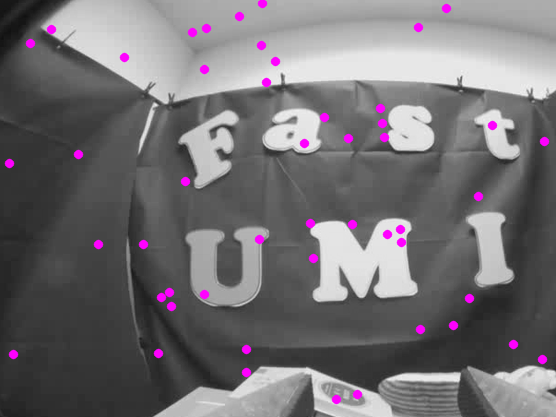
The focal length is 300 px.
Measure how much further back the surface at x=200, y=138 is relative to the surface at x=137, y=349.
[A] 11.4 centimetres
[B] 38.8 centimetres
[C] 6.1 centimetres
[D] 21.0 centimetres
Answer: B
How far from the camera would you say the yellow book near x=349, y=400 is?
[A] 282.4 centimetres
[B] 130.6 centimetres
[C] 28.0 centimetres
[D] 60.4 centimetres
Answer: D
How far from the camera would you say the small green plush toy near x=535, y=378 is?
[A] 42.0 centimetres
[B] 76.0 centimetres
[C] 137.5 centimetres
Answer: A
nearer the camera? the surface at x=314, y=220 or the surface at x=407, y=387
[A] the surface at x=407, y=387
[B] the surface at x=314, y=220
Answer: A
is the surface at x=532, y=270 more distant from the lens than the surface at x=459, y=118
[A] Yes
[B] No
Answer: B
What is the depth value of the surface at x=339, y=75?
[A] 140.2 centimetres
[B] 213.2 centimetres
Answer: A
